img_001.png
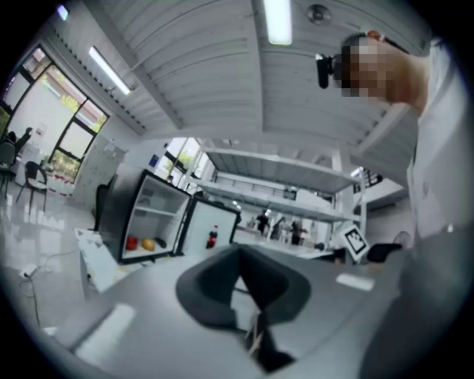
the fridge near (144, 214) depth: 0.63 metres
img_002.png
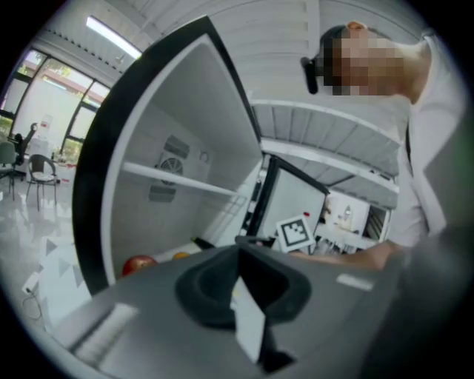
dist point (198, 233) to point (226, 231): 0.13 metres
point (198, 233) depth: 0.43 metres
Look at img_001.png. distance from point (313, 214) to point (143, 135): 4.84 metres
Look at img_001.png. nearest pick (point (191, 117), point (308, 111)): point (308, 111)
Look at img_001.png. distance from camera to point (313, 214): 1.17 metres
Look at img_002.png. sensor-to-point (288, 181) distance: 0.42 metres
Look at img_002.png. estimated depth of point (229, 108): 0.18 metres
